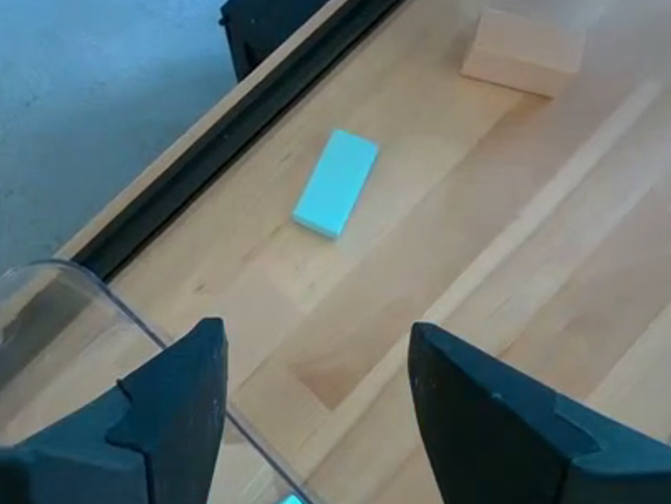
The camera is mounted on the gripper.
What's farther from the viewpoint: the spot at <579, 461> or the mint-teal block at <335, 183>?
The mint-teal block at <335, 183>.

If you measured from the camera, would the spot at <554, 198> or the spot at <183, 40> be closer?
The spot at <554, 198>.

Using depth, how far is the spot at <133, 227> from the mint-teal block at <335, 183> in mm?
125 mm.

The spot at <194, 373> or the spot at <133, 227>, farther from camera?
The spot at <133, 227>.

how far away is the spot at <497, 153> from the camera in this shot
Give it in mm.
347 mm.

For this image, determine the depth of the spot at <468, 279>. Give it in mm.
327 mm.

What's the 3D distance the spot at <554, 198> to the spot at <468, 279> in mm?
75 mm.

